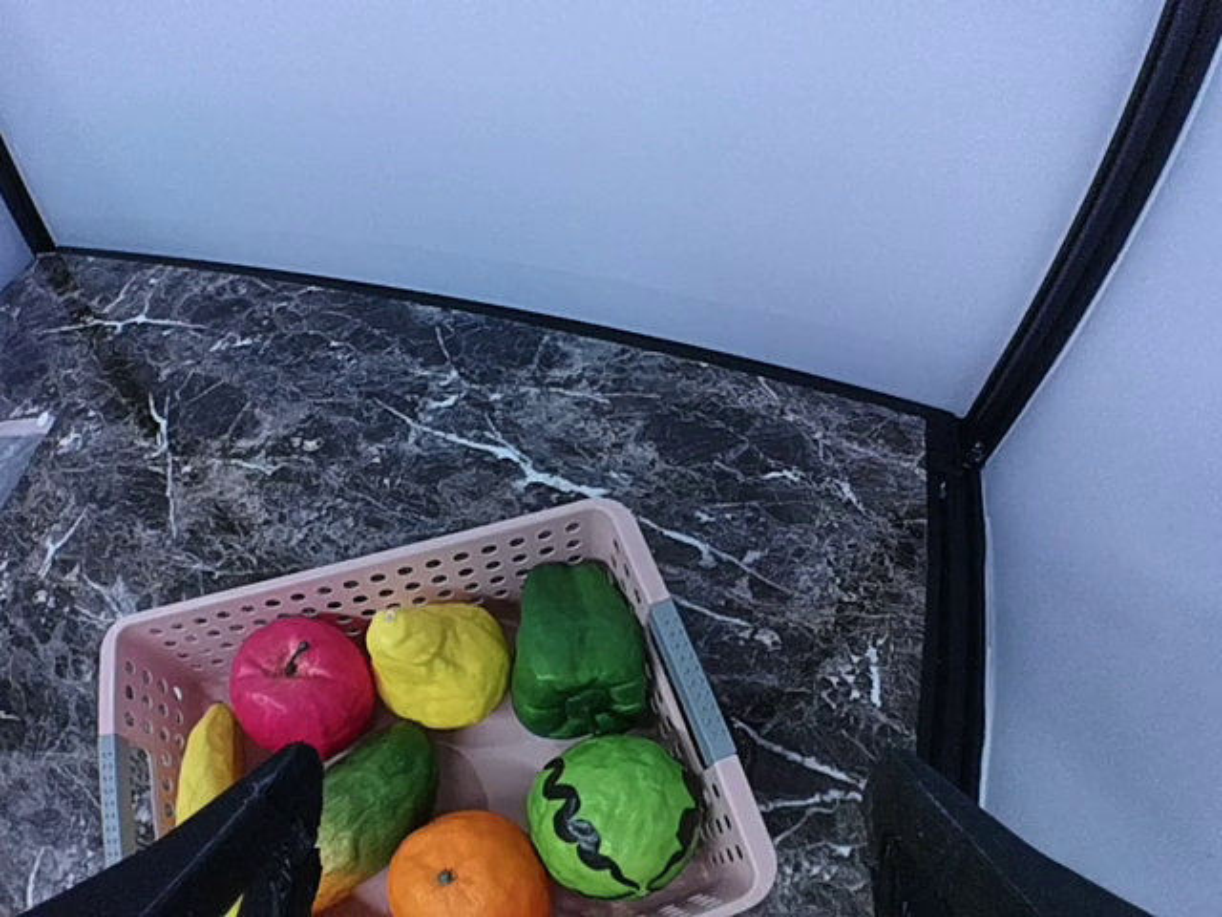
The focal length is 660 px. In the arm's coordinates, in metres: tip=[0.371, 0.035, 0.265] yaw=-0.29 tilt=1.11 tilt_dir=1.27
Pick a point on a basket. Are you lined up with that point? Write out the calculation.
Basket: at (167, 658)
Spot straight below the gripper: (587, 857)
Offset right in the image ≈ -0.237 m
Offset up in the image ≈ 0.084 m
Image right, in the arm's axes = (cos(yaw), sin(yaw)) = (cos(-0.29), sin(-0.29)) = (0.958, -0.286)
Image up, in the arm's axes = (-sin(yaw), cos(yaw)) = (0.286, 0.958)
Move = offset right * image right + offset up * image up = -0.237 * (0.958, -0.286) + 0.084 * (0.286, 0.958) = (-0.203, 0.148) m
Target = tip + move = (0.371, 0.035) + (-0.203, 0.148) = (0.168, 0.183) m
Distance to move = sqrt((-0.203)^2 + 0.148^2) = 0.251 m
Lined up (within 0.02 m)? 0.251 >= 0.02, so no
